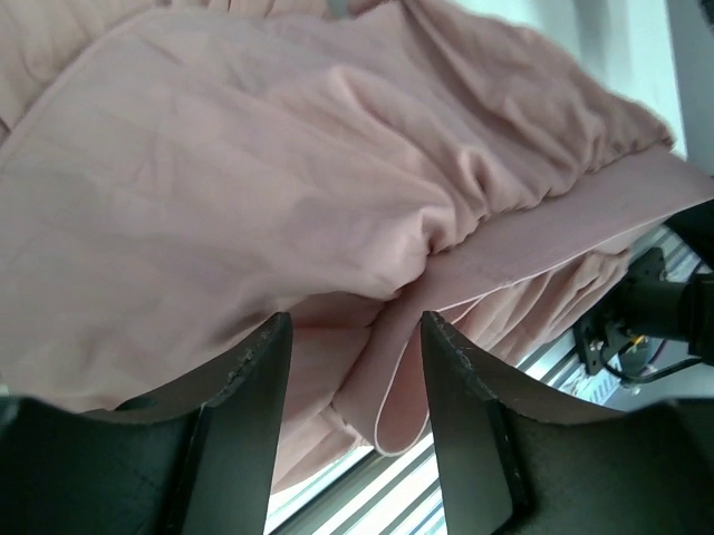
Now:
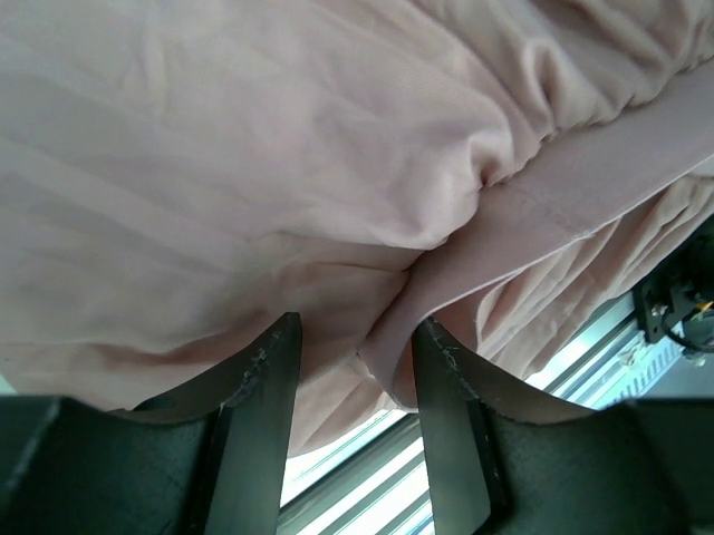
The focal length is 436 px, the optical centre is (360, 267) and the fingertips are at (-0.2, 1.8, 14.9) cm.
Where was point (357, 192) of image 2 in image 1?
[329, 253]
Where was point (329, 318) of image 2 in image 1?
[304, 373]
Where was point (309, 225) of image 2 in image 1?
[288, 282]
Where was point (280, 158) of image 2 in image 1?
[264, 233]
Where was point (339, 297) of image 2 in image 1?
[312, 354]
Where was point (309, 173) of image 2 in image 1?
[289, 242]
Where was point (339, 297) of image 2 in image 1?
[312, 354]
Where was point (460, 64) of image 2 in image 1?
[411, 159]
